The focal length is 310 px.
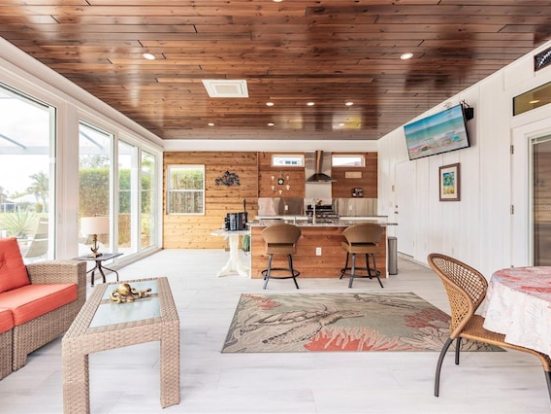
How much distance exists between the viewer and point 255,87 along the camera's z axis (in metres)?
4.42

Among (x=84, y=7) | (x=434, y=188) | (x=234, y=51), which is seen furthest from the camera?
(x=434, y=188)

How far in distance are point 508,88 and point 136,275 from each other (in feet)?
19.5

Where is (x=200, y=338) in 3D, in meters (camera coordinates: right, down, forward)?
(-0.68, 1.18, 2.75)

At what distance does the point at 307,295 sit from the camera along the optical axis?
4012 millimetres

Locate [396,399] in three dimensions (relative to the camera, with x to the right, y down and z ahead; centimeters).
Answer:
(75, 120, 194)

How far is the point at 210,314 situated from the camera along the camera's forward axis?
3.35 metres

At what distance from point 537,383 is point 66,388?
9.64 ft

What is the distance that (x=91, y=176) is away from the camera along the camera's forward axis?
15.8ft

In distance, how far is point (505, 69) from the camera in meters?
3.88

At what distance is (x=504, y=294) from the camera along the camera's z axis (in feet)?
5.37

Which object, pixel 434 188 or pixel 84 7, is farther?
pixel 434 188

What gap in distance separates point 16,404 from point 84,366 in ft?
2.17

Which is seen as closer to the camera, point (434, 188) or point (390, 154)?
point (434, 188)

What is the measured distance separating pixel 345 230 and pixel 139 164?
4.74m

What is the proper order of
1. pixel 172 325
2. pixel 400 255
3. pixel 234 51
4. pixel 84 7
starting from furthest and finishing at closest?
pixel 400 255 → pixel 234 51 → pixel 84 7 → pixel 172 325

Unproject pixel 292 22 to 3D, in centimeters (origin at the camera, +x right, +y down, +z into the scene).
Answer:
(15, -167, 282)

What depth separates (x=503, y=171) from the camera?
3978mm

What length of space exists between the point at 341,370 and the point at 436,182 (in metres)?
4.36

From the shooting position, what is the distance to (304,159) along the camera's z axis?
806 cm

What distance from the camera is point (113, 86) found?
429 centimetres

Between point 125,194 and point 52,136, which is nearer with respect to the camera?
point 52,136

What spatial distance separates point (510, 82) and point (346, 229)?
2.67 m
